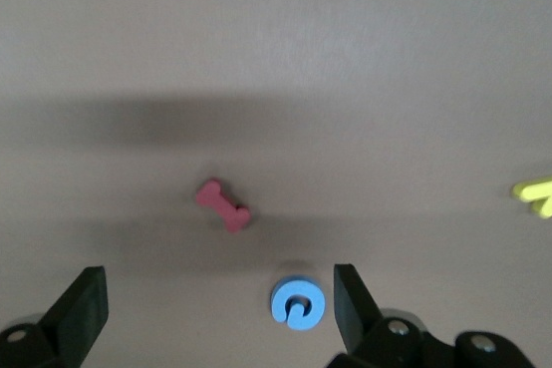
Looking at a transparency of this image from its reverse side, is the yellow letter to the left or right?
left

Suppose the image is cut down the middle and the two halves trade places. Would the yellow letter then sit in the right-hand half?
no

